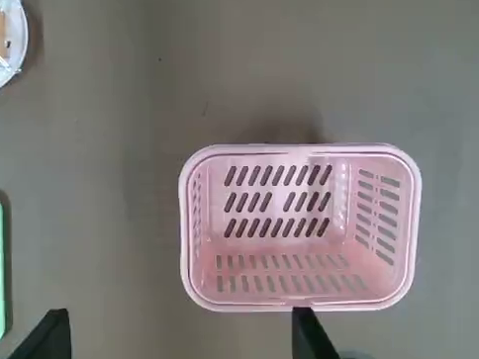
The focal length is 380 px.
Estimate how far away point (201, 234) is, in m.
0.549
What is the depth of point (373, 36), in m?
0.548
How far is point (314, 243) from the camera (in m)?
0.599
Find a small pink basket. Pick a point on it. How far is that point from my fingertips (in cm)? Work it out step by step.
Where the fingertips would meet: pixel (184, 309), depth ≈ 15.6 cm
Small pink basket: pixel (290, 225), depth ≈ 59.7 cm
Ahead = object depth − fingertip depth = 59.7 − 15.6 = 44.1 cm
Right of the fingertips ≈ 14.1 cm
Down from the fingertips ≈ 2.4 cm
Total distance = √(ahead² + right² + down²) = √(44.1² + 14.1² + 2.4²) = 46.4 cm
